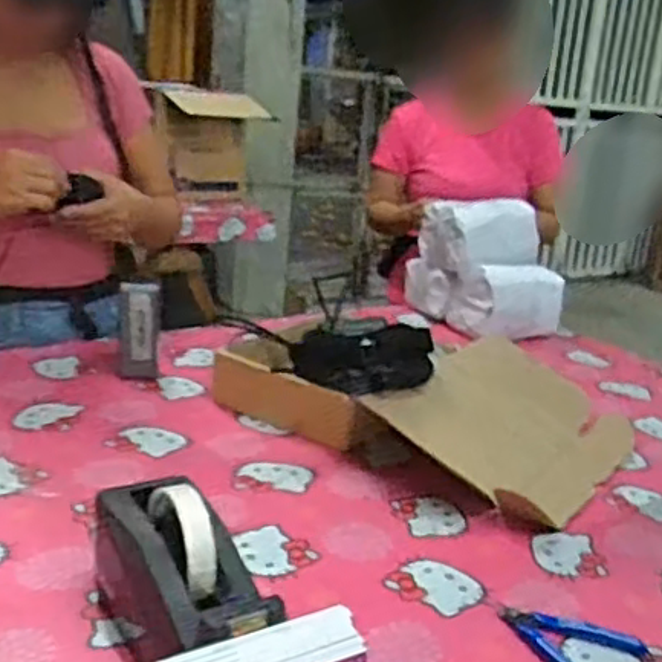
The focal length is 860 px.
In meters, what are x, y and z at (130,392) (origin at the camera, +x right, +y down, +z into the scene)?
(-0.253, 0.078, 1.102)

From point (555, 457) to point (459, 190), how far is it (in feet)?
3.436

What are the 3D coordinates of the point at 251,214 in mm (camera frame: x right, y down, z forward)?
(-230, -337, 2545)

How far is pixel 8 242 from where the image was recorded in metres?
1.135

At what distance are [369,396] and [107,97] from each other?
2.046 ft

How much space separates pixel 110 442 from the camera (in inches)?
37.73

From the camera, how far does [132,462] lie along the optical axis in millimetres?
924

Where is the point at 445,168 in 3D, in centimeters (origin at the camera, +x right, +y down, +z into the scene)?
(25.7, -36.1, 192.9)

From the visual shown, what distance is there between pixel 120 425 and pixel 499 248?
69.9 centimetres

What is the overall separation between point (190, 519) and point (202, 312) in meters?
1.773

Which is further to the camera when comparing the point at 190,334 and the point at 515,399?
the point at 190,334

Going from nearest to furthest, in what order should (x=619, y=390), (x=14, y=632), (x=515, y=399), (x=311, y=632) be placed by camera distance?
(x=311, y=632)
(x=14, y=632)
(x=515, y=399)
(x=619, y=390)

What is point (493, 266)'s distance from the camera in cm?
137.8

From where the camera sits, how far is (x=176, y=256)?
223.0cm

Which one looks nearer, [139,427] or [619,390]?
[139,427]

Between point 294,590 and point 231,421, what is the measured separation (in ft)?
1.133

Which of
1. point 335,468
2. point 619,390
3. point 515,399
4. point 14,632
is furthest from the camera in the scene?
point 619,390

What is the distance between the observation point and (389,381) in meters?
0.987

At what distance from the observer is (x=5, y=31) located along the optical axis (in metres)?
1.098

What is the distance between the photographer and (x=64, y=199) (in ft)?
3.722

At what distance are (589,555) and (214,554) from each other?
39.2 centimetres

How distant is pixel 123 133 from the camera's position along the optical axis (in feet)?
4.280

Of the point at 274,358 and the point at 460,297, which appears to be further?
the point at 460,297
